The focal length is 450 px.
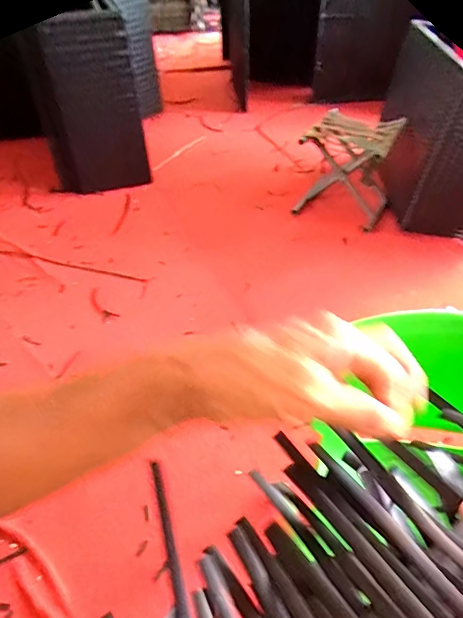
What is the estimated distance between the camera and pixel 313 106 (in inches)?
99.57

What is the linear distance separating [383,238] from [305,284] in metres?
0.320

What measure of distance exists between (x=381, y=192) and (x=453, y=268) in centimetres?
39.3

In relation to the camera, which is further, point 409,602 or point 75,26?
point 75,26

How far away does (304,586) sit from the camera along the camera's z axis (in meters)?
0.230

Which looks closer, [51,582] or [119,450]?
[119,450]

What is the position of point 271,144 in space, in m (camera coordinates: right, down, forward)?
(0.209, -0.848, 2.344)

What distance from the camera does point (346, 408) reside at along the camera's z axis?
8.94 inches

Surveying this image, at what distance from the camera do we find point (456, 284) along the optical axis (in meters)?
1.457

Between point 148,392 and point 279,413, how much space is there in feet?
0.241

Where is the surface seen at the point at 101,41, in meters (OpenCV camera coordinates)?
(-0.496, -1.026, 1.740)

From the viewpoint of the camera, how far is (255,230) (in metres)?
1.677

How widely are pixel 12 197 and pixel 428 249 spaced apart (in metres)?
1.717

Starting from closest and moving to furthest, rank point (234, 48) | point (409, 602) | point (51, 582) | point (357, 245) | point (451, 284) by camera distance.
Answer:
point (409, 602) → point (51, 582) → point (451, 284) → point (357, 245) → point (234, 48)

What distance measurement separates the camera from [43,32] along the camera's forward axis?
140.0cm

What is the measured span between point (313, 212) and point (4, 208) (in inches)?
52.89

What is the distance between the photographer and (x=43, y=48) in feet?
4.717

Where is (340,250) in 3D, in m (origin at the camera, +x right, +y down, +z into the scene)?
(0.387, -0.210, 1.619)

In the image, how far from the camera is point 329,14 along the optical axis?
2.320 metres

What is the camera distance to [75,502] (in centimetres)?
89.5

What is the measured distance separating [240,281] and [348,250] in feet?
1.328

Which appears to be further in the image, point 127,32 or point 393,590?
point 127,32

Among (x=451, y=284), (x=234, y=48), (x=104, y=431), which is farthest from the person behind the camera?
(x=234, y=48)
